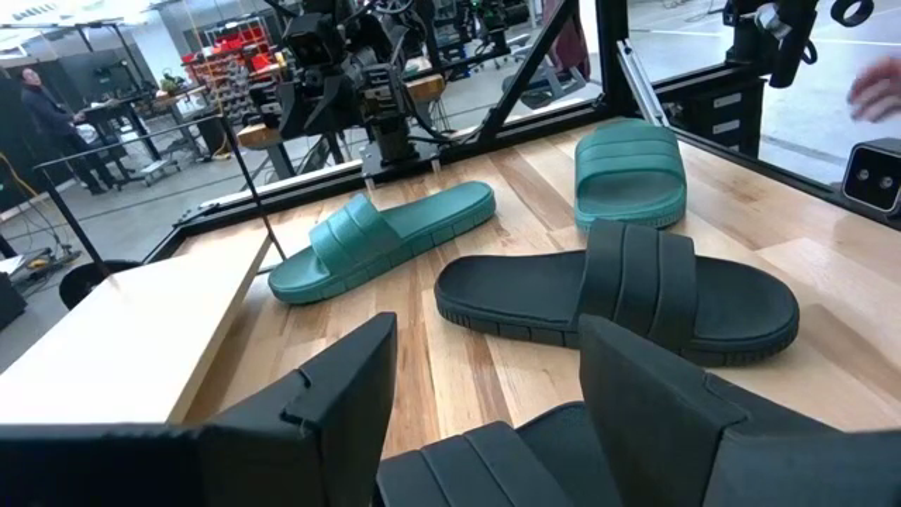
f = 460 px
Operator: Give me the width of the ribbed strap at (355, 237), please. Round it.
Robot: 7 centimeters
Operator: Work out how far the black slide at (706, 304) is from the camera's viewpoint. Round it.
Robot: 29 centimeters
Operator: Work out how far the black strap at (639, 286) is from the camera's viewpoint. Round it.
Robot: 29 centimeters
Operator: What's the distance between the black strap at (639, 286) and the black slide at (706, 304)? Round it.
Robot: 5 centimeters
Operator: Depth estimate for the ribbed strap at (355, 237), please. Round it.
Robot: 45 centimeters
